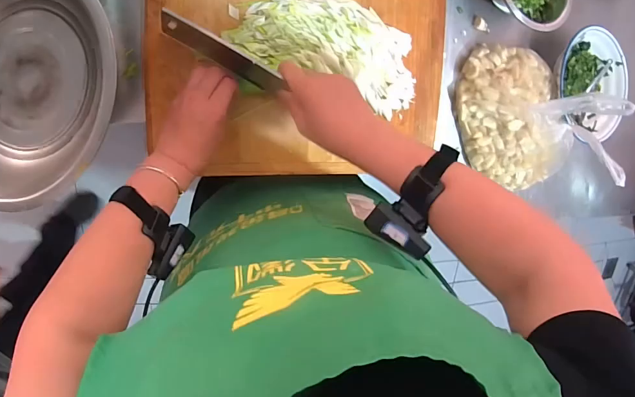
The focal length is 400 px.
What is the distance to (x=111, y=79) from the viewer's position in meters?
0.409

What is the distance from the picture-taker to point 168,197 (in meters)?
0.418

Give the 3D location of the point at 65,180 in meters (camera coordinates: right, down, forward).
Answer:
(-0.327, -0.028, 0.444)

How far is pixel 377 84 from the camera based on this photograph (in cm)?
54.7

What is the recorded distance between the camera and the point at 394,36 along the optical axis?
0.528 m

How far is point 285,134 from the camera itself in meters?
0.559

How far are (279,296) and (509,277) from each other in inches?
8.43

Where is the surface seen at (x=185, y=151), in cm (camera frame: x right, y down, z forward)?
(-15.4, -5.6, 44.8)

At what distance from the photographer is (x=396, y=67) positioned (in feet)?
1.785

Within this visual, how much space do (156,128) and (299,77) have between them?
0.689 ft

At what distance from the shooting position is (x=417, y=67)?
1.838 ft

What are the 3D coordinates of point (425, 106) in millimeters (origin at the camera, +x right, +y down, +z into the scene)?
(167, -141, 582)

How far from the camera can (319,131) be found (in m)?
0.420

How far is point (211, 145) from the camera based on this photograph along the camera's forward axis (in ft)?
1.496
